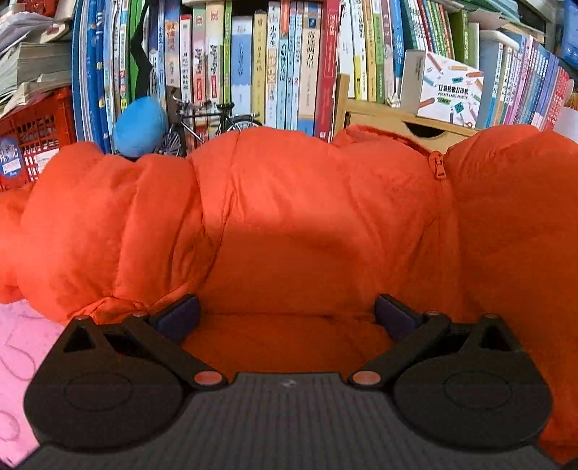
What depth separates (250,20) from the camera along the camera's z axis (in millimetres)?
263

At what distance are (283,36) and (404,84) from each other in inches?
7.06

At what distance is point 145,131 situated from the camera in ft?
0.858

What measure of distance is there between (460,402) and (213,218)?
0.123 metres

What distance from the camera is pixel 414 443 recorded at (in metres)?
0.035

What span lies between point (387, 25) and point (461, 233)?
334mm

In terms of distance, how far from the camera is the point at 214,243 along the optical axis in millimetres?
129

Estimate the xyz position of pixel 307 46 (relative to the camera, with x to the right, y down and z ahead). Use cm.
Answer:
(2.3, -23.2, 27.8)

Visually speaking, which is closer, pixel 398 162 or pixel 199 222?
pixel 199 222

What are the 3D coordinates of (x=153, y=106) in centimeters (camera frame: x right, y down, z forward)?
(-15.7, -14.8, 26.0)

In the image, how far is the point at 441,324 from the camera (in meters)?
0.080

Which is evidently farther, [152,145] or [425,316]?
[152,145]

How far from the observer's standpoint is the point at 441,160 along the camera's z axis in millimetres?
152

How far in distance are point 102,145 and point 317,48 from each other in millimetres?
311

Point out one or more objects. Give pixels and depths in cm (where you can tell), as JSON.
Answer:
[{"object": "pale wooden drawer box", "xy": [401, 122], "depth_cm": 30.6}, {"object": "pink bedspread", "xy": [21, 347]}, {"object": "small wire-framed model bicycle", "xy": [205, 122]}, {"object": "red plastic lattice crate", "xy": [32, 137]}, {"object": "round blue plush ball", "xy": [139, 124], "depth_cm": 25.6}]

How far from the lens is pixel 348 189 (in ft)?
0.447

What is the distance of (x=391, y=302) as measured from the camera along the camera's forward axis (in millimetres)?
116

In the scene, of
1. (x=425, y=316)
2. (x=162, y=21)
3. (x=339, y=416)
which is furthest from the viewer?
(x=162, y=21)
